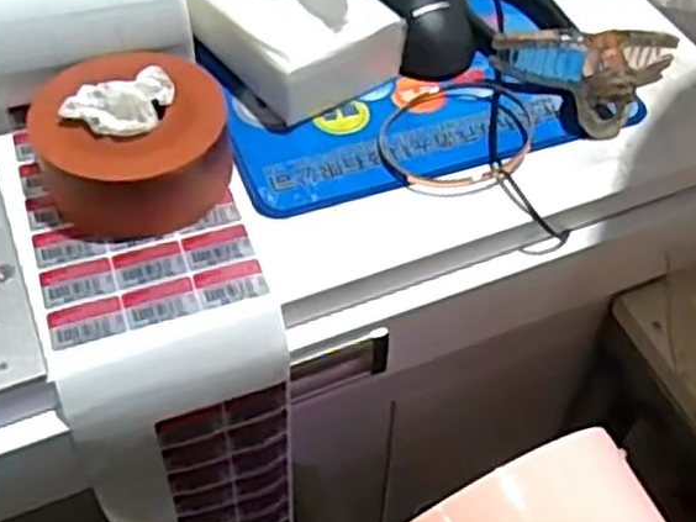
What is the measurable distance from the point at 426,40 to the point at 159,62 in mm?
174

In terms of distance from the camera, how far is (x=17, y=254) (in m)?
0.449

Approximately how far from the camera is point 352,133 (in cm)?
51.5

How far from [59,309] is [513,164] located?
0.837 ft

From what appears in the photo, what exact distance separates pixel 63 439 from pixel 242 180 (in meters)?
0.164

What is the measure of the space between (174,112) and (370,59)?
13.2 cm

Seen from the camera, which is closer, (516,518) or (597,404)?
(516,518)

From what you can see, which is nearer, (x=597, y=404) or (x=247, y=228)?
(x=247, y=228)

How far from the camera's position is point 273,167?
1.619 ft

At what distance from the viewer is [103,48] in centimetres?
48.3

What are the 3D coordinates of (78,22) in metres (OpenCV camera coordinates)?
(-0.142, -0.126, 0.477)

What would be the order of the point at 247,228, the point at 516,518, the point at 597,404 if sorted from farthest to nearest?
the point at 597,404 → the point at 247,228 → the point at 516,518

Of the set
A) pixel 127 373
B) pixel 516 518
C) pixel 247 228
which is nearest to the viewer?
pixel 516 518

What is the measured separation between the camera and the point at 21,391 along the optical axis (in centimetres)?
41.0

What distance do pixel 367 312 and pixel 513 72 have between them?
18.7 centimetres

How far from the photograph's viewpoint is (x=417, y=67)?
1.809 feet

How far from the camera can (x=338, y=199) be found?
0.484 m

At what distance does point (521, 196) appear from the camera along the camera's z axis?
48.3 centimetres

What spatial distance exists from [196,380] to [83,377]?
0.054m

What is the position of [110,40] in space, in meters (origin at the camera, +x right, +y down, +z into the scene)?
(-0.127, -0.119, 0.483)

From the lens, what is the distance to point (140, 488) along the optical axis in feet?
1.578

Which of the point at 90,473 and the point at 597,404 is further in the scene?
the point at 597,404

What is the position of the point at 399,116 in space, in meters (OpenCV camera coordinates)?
(0.031, -0.087, 0.524)
